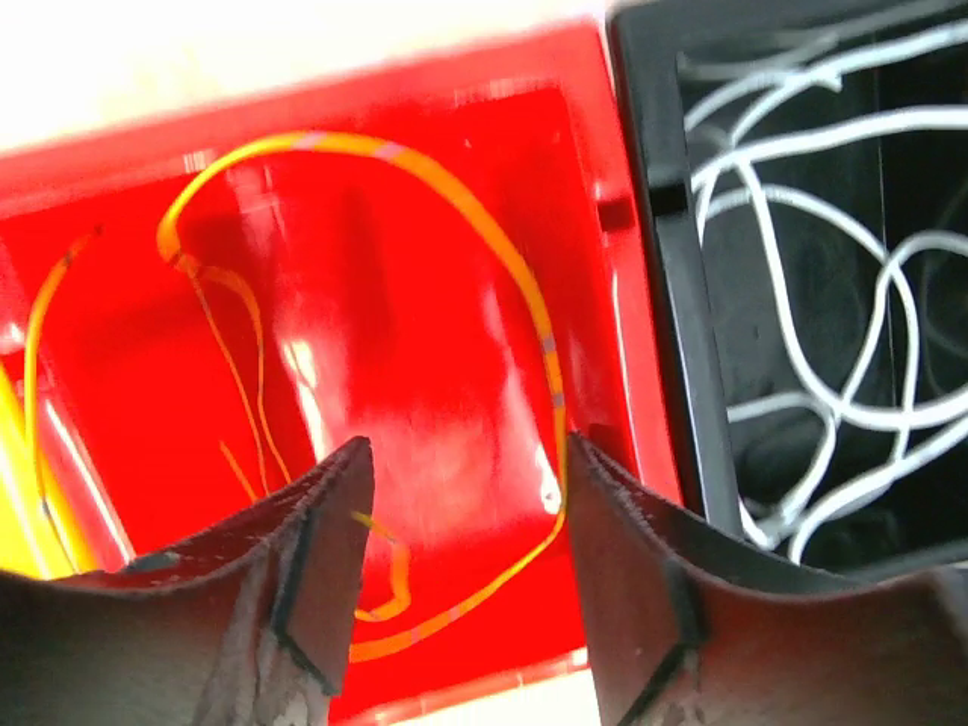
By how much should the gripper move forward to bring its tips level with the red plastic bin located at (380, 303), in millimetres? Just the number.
53
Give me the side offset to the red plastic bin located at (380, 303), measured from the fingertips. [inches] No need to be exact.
left: 1
